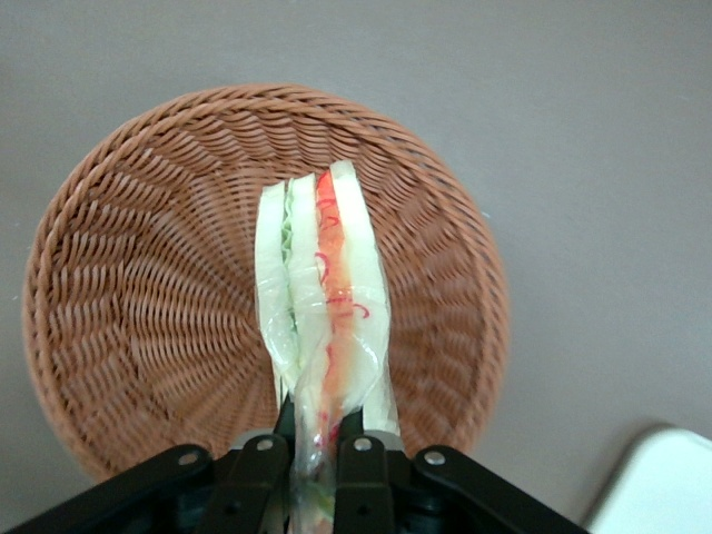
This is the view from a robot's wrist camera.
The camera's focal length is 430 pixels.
The camera is separated from the spot at pixel column 495, row 337 by 26 centimetres.
In the real scene, the spot at pixel column 426, row 263 and the spot at pixel column 205, row 183 are separated by 16 centimetres, point to point.
The 3D distance between the spot at pixel column 438, row 343 and the spot at pixel column 198, row 308 comes to 17 centimetres.
The spot at pixel column 426, row 263 has a depth from the camera of 30 centimetres.
Measured in 3D, the distance from the spot at pixel column 495, row 337 to the spot at pixel column 602, row 218 is 13 centimetres.
From where the picture was taken, the spot at pixel column 438, row 343 is about 30 centimetres away.
